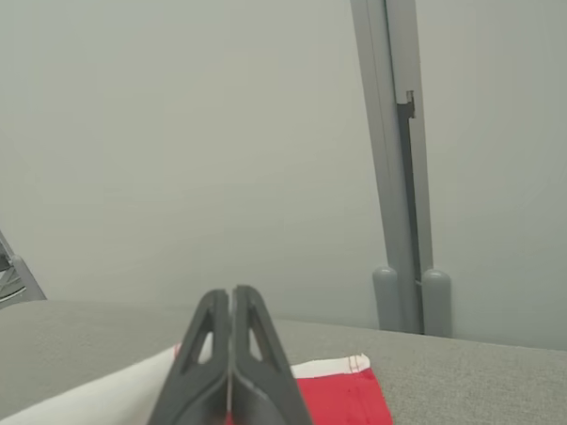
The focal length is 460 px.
In the real scene, the spot at (196, 196) and the spot at (547, 53) are separated by 20.5 in, point to point.
The camera sees the spot at (533, 203) at a depth of 23.6 in.
Of the spot at (196, 196) and the spot at (547, 53), the one sitting further away is the spot at (196, 196).
The distance from the spot at (533, 203) to the spot at (436, 20) is 9.7 in.
The segment joining the spot at (327, 197) and the spot at (445, 388) has a length of 15.2 in.
